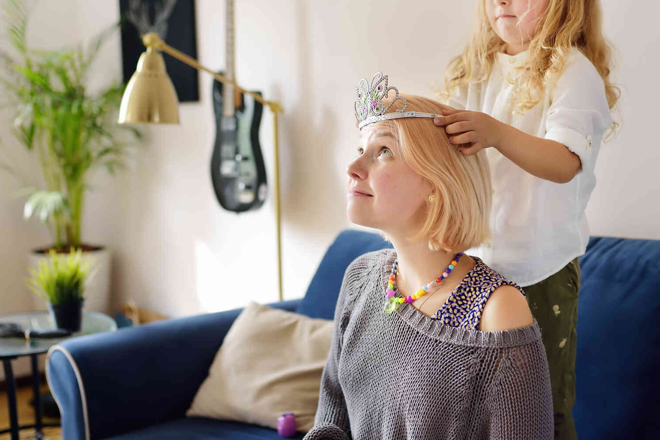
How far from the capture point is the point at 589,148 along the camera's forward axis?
1.19 meters

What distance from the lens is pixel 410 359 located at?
1.10 meters

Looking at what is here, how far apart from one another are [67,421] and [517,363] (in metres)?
1.33

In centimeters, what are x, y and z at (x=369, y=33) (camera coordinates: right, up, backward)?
(13, 61, -234)

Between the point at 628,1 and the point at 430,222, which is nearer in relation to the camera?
the point at 430,222

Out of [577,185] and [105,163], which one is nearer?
[577,185]

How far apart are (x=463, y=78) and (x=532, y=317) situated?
54cm

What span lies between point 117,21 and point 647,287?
2.73 m

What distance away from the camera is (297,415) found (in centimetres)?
184

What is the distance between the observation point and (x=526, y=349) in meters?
1.02

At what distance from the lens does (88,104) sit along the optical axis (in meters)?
3.21

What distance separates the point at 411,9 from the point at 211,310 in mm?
1567

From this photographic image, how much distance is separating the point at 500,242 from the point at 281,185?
1.57 metres

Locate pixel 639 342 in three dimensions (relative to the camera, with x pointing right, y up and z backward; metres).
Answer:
(0.65, -0.26, -1.49)

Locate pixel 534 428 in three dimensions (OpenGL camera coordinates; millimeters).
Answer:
(290, -295, -1000)

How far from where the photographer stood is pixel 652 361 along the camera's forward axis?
57.9 inches

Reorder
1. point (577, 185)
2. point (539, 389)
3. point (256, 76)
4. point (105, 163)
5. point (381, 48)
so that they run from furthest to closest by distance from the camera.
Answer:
point (105, 163), point (256, 76), point (381, 48), point (577, 185), point (539, 389)

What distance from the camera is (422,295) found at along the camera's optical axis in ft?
3.73

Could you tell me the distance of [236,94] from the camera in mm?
2623

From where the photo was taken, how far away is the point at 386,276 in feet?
4.02

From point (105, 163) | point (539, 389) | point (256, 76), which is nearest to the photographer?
point (539, 389)

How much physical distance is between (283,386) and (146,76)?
42.1 inches

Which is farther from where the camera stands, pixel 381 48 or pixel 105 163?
pixel 105 163
